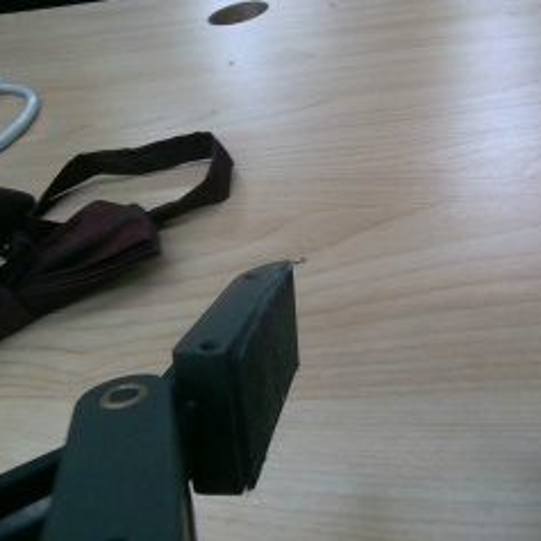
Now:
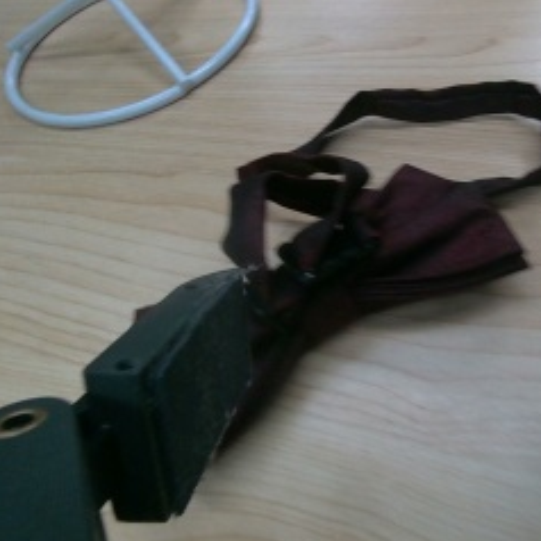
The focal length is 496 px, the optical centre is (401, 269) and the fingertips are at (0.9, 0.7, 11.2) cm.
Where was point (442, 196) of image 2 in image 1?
[107, 214]
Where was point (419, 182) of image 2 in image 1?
[96, 209]
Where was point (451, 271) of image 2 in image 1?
[93, 262]
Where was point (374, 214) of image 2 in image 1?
[56, 235]
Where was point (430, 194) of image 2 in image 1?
[102, 215]
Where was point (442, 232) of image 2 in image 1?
[98, 238]
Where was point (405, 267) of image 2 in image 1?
[67, 268]
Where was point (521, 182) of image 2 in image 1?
[187, 202]
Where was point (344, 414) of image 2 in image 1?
[0, 391]
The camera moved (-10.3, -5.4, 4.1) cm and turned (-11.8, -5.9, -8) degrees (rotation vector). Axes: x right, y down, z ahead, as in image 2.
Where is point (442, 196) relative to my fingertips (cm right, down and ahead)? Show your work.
Match in image 1: (107, 214)
Lens distortion: small
Without the rotation = (107, 214) rotated by (11.8, 5.9, 8) degrees = (176, 75)
Shift in x = 176 - 442 = -266 px
Pixels from centre = 176 - 401 = -225 px
Depth = (focal length * move right - pixels from centre * move ahead) / shift = (496 * (-10.3) - (-225) * 4.1) / (-266) = (-5108.8 - (-922.5)) / (-266) = -4186.3 / (-266) = 15.7 cm
Right of the camera = (x - centre x) * depth / focal length = (442 - 401) * 15.7 / 496 = 1.3 cm
Down from the camera = (y - centre y) * depth / focal length = (196 - 269) * 15.7 / 496 = -2.3 cm
Offset = (right, down, depth) - fingertips = (1.3, -2.3, 15.7) - (0.9, 0.7, 11.2) = (0.4, -3.0, 4.5) cm
Is that point where the fingertips would close? no
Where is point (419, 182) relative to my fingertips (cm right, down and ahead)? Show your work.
Match in image 1: (96, 209)
Lens distortion: small
Without the rotation = (96, 209) rotated by (11.8, 5.9, 8) degrees = (166, 69)
Shift in x = 166 - 419 = -253 px
Pixels from centre = 166 - 401 = -235 px
Depth = (focal length * move right - pixels from centre * move ahead) / shift = (496 * (-10.3) - (-235) * 4.1) / (-253) = (-5108.8 - (-963.5)) / (-253) = -4145.3 / (-253) = 16.4 cm
Right of the camera = (x - centre x) * depth / focal length = (419 - 401) * 16.4 / 496 = 0.6 cm
Down from the camera = (y - centre y) * depth / focal length = (182 - 269) * 16.4 / 496 = -2.9 cm
Offset = (right, down, depth) - fingertips = (0.6, -2.9, 16.4) - (0.9, 0.7, 11.2) = (-0.3, -3.6, 5.2) cm
Is that point where the fingertips would close? no
